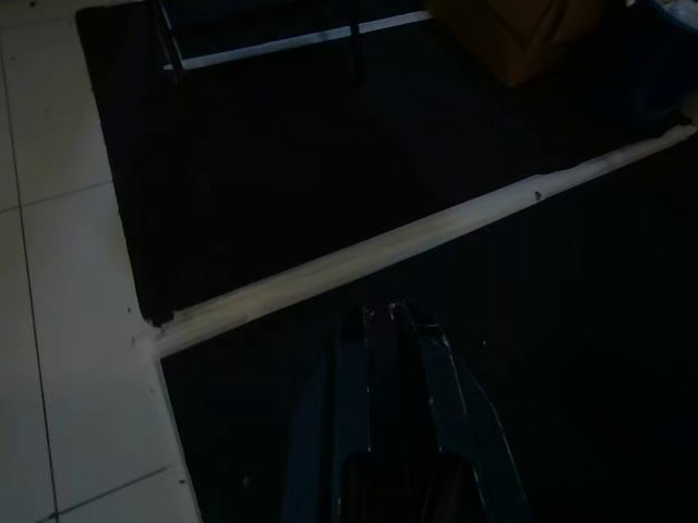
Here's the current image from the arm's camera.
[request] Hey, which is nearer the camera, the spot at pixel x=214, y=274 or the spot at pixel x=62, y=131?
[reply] the spot at pixel x=214, y=274
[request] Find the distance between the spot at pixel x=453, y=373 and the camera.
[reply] about 79 mm
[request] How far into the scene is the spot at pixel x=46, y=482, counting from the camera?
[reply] about 633 mm
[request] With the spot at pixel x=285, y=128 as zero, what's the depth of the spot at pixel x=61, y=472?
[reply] about -298 mm
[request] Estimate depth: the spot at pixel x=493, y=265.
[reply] about 813 mm
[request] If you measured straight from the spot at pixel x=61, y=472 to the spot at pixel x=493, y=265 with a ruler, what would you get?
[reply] about 760 mm
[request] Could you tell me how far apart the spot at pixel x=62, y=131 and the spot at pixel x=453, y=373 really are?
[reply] about 1089 mm
